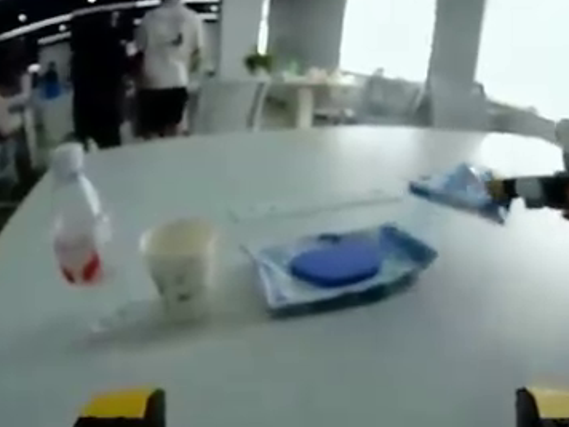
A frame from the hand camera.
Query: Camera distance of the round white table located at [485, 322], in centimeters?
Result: 29.5 centimeters.
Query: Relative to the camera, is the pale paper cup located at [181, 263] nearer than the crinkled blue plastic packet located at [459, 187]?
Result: Yes.
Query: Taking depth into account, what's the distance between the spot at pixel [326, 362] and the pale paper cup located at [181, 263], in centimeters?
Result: 14.6 centimeters.
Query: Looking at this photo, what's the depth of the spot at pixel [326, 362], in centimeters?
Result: 26.3 centimeters.
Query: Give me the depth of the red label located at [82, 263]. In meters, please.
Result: 0.247 meters.
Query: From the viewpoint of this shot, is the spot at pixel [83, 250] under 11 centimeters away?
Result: No.
